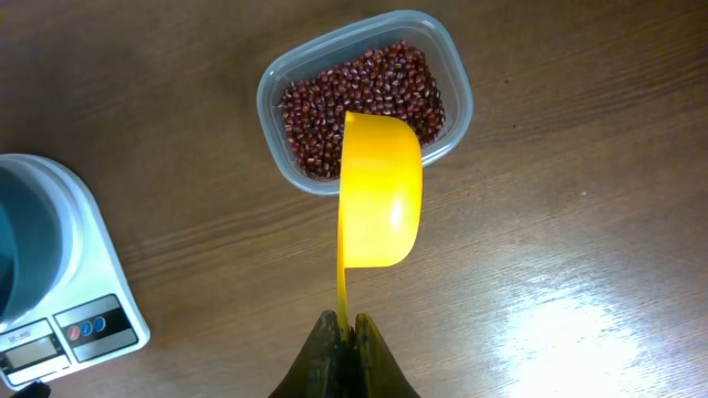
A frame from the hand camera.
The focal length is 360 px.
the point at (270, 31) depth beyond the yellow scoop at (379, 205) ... 9.1 inches.
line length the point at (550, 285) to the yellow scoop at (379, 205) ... 11.9 inches.
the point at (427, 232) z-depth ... 13.9 inches.
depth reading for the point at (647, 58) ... 13.3 inches.
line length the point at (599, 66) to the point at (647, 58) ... 1.8 inches.
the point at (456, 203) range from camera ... 13.8 inches.
